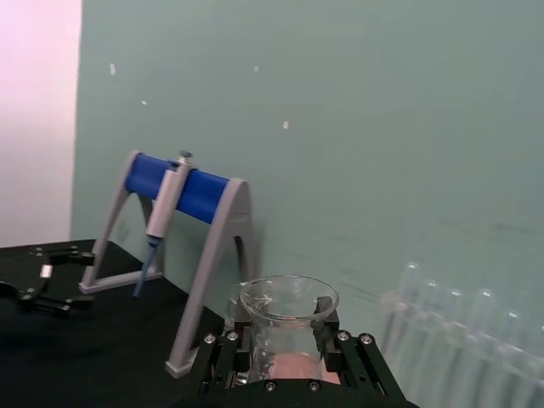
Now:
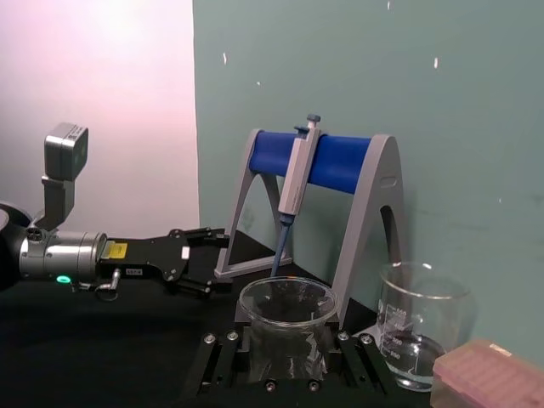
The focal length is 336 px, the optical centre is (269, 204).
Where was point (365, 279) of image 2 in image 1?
[223, 294]
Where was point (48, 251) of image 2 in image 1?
out of view
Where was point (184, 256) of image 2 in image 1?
[44, 274]
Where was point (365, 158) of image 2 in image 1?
[222, 196]
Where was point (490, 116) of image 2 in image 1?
[317, 173]
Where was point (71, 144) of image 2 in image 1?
out of view
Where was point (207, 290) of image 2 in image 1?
[66, 307]
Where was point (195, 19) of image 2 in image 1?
[84, 21]
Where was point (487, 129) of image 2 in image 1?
[314, 183]
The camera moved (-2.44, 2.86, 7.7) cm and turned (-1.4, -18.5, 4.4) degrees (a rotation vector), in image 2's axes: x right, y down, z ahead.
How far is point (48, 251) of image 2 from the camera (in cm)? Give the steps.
Match in image 1: out of view, so can't triangulate
Estimated depth ≈ 34.9 cm
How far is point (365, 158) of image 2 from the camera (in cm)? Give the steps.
Match in image 1: (222, 196)
Lens distortion: small
With the camera's turn undone = (222, 196) rotated by (1.4, 18.5, -4.4) degrees = (331, 187)
Shift in x = 331 − 365 = -34 px
Pixels from centre = 331 − 269 = 62 px
Depth = (focal length × move right − pixels from centre × move ahead) ÷ shift = (336 × (-2.44) − 62 × 7.7) ÷ (-34) = (-819.84 − 477.4) ÷ (-34) = -1297.24 ÷ (-34) = 38.2 cm
